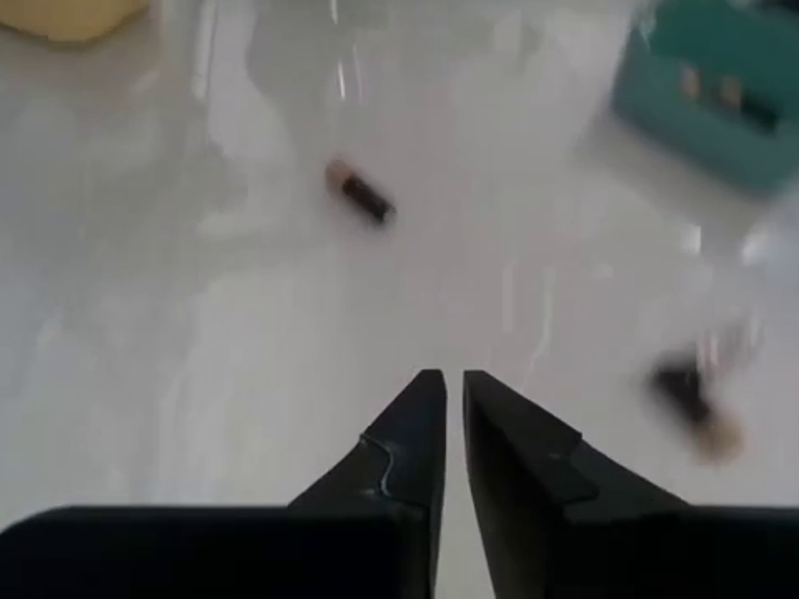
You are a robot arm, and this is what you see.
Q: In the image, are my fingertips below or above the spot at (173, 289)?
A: below
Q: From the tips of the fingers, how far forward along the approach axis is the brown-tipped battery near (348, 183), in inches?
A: approx. 9 in
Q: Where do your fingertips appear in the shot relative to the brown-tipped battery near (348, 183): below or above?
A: below
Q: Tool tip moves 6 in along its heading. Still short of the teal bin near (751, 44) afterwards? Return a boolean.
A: true
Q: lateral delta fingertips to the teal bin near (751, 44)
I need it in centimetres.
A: right: 24 cm
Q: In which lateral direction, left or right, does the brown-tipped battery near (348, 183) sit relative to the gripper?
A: left
